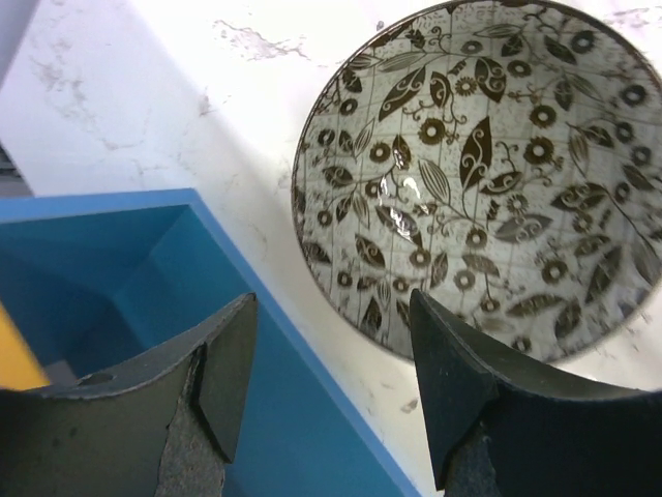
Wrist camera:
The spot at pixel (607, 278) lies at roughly 5.0 inches from the camera.
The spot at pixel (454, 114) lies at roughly 6.3 inches from the camera.
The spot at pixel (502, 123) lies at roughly 6.1 inches from the camera.
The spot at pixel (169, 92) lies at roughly 10.2 inches from the camera.
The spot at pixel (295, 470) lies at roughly 10.1 inches from the camera.
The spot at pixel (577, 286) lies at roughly 5.4 inches from the camera.
